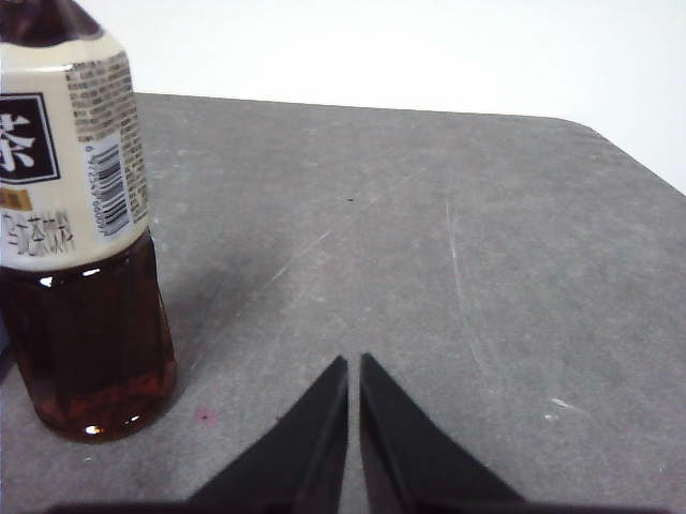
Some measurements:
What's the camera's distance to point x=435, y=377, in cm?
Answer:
27.9 cm
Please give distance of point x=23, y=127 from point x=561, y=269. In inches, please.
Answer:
14.2 in
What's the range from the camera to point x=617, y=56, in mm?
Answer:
657 mm
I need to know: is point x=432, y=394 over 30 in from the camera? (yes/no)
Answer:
no
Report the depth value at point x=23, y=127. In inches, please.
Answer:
5.7 in
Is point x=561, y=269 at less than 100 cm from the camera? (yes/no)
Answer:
yes
